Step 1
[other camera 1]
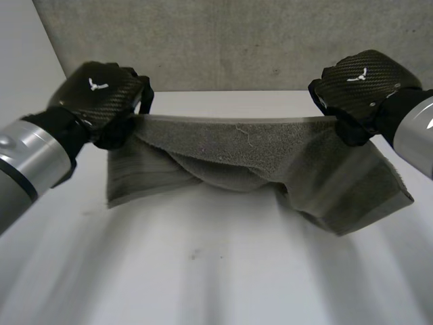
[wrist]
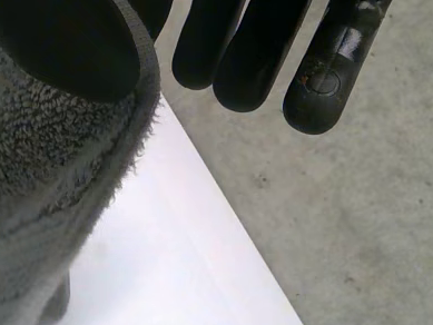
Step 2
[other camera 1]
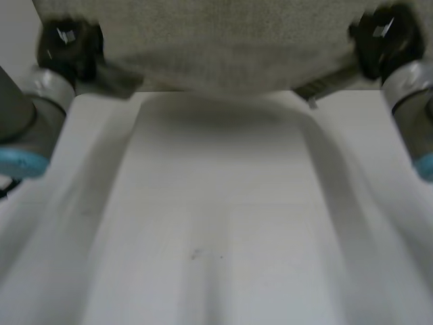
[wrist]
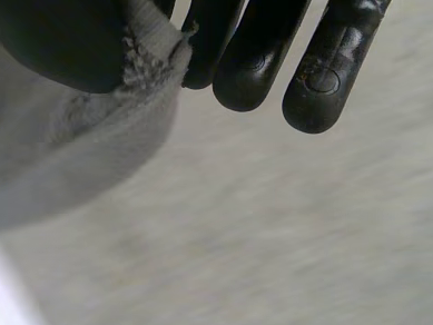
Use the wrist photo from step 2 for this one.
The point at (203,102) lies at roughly 571 mm from the camera.
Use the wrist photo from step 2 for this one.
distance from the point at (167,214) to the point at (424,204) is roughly 332 mm
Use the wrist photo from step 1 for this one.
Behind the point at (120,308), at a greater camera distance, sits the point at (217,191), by 330 mm.
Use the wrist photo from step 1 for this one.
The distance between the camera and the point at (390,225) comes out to 686 mm.
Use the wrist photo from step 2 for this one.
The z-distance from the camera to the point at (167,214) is 582 mm.
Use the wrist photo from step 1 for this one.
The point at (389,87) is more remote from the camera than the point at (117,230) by 165 mm.
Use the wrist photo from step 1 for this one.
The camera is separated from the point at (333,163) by 707 mm.
